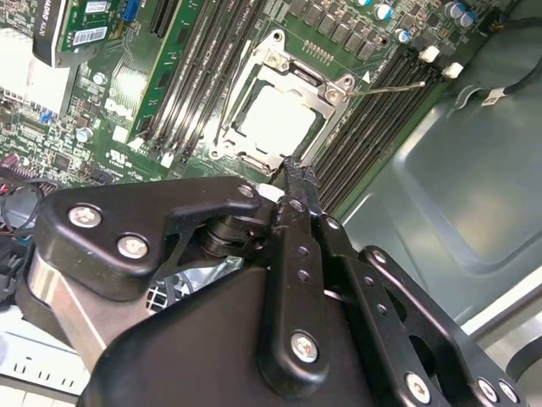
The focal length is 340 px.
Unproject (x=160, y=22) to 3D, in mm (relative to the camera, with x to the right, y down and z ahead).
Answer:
(-66, -109, 203)

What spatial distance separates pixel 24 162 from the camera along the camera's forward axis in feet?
0.856

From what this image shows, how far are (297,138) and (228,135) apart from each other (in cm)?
5.0

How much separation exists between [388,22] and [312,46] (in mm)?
49

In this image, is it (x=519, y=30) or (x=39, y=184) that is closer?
(x=519, y=30)

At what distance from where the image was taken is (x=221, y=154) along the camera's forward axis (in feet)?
0.840

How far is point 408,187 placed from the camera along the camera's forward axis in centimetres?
22.9

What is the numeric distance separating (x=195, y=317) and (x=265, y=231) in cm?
5.1

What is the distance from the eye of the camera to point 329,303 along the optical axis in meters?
0.089

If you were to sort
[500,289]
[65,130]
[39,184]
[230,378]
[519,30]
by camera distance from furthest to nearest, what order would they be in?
1. [39,184]
2. [65,130]
3. [519,30]
4. [500,289]
5. [230,378]

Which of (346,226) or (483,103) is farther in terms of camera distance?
(346,226)

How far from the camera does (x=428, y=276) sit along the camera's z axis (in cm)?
17.9

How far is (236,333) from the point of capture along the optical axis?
0.067 meters

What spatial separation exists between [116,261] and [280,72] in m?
0.188

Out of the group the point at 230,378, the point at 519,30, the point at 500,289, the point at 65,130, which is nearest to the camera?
the point at 230,378

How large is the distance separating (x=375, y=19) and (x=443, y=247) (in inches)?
5.65

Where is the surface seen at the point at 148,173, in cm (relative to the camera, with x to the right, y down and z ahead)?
(-9.6, -2.3, 26.6)

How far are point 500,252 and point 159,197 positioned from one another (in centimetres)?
14.8

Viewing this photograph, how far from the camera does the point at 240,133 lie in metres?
0.243

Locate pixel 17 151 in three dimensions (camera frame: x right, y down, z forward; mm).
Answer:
(-194, -39, 256)

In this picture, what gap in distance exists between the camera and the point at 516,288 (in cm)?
12.6

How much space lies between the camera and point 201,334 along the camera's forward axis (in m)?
0.063

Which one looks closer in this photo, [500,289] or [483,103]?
[500,289]
